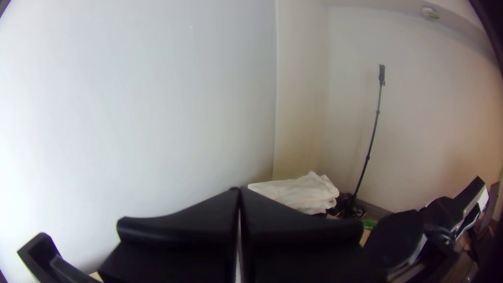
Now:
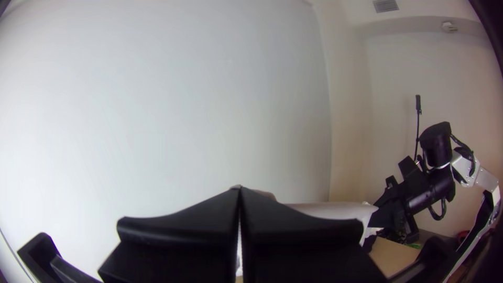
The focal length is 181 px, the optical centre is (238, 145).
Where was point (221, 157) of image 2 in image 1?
[128, 111]
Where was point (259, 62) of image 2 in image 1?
[186, 5]
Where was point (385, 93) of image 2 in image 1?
[344, 62]
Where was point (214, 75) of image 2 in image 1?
[126, 19]
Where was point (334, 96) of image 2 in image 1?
[281, 54]
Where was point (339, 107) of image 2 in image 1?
[286, 66]
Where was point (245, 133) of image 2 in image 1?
[159, 83]
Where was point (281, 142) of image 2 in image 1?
[207, 96]
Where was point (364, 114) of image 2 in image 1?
[317, 80]
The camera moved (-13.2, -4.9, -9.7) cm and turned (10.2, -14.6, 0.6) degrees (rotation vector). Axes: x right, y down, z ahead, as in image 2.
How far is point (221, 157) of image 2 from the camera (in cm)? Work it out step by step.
Same point in image 1: (128, 111)
Lens distortion: too large to triangulate
Estimated depth ≈ 61.4 cm
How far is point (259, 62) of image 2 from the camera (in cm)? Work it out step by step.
Same point in image 1: (186, 5)
Lens distortion: too large to triangulate
Estimated depth ≈ 65.0 cm
